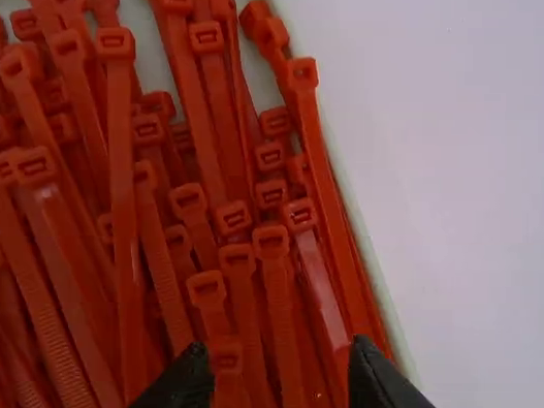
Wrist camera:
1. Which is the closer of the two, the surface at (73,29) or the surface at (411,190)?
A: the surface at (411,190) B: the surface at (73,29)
B
